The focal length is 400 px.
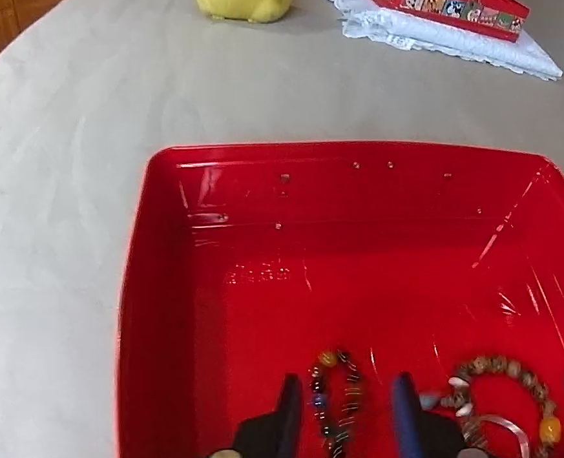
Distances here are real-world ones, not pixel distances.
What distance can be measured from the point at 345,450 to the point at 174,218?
155mm

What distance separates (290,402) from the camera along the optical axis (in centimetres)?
10.0

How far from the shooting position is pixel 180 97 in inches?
13.83

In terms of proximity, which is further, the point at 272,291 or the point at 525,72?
the point at 525,72

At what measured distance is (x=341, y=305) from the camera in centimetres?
22.2

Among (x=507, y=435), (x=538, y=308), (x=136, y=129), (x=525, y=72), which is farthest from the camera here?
(x=525, y=72)

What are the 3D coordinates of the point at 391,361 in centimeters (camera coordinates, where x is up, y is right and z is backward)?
(-7.2, 5.9, -20.0)

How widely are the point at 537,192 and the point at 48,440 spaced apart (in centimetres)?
33.7

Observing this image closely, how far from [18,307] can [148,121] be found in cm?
18.8

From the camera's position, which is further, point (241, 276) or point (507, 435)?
point (241, 276)

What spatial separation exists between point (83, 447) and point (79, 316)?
3.01 inches

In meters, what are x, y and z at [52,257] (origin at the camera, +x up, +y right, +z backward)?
(-0.014, -0.156, -0.236)

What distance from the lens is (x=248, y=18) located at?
1.550ft

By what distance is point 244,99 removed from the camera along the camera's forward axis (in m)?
0.352

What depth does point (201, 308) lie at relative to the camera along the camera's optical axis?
21.9 centimetres

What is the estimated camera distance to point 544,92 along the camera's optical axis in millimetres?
448

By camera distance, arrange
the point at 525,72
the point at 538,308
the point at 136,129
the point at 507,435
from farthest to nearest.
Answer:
the point at 525,72, the point at 136,129, the point at 538,308, the point at 507,435

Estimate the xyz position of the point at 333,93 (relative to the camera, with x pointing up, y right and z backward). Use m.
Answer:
(0.131, 0.045, -0.365)

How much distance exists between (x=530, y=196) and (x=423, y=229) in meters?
0.082

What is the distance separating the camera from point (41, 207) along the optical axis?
0.263 meters

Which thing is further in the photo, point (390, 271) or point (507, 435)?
point (390, 271)

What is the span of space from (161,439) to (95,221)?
162mm

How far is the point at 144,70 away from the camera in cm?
38.7
